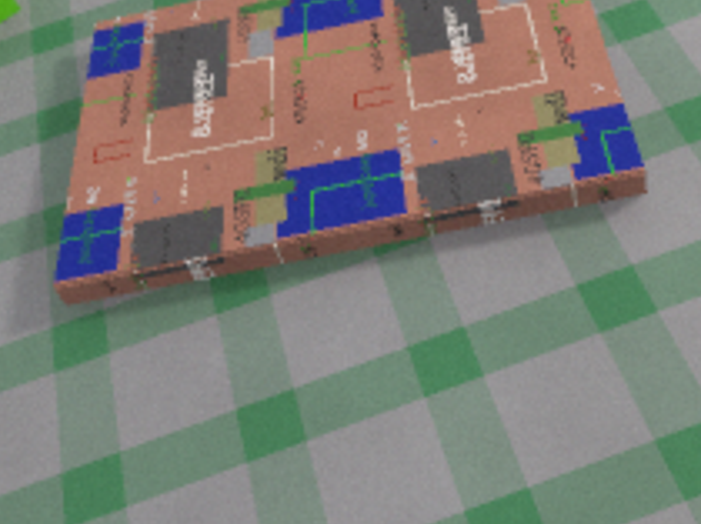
range the book near (x=342, y=115) to the spot at (x=358, y=18): 2.0 inches
farther target (the spot at (x=689, y=205), the spot at (x=105, y=68)): The spot at (x=105, y=68)
the book near (x=342, y=115) depth: 15.1 inches
